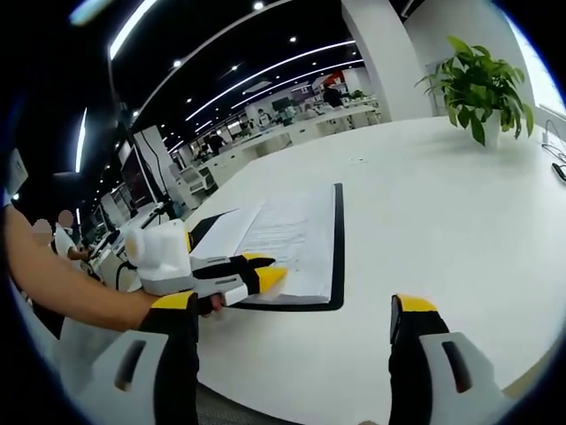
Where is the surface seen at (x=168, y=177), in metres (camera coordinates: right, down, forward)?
(-2.717, -0.860, 3.460)

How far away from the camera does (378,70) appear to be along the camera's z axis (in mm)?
1767

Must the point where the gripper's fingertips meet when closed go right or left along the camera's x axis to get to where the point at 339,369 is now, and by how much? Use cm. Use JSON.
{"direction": "right", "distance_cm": 4.2}

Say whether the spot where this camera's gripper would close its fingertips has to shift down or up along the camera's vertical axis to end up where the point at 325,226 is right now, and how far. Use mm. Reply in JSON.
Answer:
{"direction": "up", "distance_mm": 45}

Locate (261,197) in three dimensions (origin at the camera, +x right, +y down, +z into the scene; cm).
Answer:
(-9.0, -5.9, 57.1)

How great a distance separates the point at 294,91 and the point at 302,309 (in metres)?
5.44

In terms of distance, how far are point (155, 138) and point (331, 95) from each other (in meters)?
4.46

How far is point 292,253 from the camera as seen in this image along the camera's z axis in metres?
0.28

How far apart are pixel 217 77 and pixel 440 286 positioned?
5.28 meters

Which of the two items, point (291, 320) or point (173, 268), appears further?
point (291, 320)

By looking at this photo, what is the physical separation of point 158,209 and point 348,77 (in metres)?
7.08

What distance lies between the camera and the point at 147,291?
0.15m

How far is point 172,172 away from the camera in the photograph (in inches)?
127.66

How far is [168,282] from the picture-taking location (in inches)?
5.98

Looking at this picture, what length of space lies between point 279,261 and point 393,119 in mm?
2796

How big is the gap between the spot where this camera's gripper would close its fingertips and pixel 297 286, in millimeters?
99

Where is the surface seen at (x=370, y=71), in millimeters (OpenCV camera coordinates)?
(1241, -2255, 2057)

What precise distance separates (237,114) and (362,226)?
634.3 cm

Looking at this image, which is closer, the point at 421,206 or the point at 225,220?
the point at 421,206

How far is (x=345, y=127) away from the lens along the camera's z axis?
4218 mm

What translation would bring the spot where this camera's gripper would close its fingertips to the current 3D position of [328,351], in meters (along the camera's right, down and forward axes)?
(0.034, 0.073, 0.023)

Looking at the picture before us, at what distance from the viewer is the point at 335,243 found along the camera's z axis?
27.6cm

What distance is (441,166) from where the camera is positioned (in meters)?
0.33

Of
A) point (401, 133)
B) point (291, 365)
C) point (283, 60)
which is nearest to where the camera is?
point (291, 365)

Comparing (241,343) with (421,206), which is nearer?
(241,343)

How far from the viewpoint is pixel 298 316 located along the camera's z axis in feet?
0.65

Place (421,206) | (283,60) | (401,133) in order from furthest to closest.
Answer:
(283,60) > (401,133) > (421,206)
